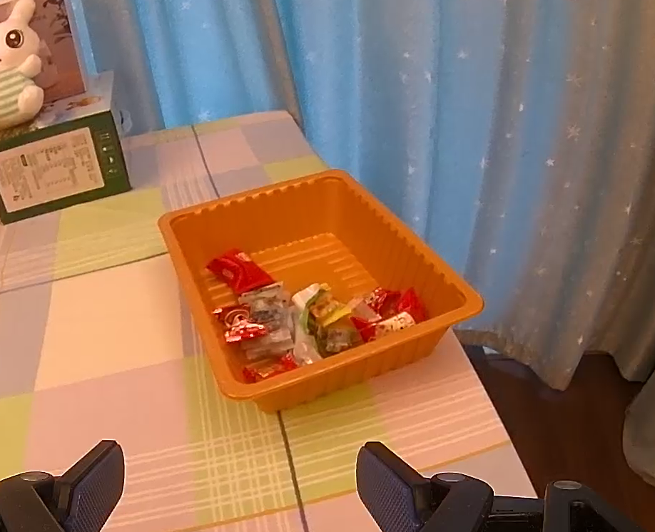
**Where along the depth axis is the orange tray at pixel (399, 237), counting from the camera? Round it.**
50 centimetres

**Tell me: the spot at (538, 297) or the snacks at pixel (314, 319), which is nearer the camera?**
The snacks at pixel (314, 319)

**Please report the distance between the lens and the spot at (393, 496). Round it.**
10 centimetres

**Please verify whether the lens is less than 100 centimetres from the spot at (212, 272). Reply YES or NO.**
YES

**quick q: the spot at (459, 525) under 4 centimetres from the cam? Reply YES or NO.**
NO

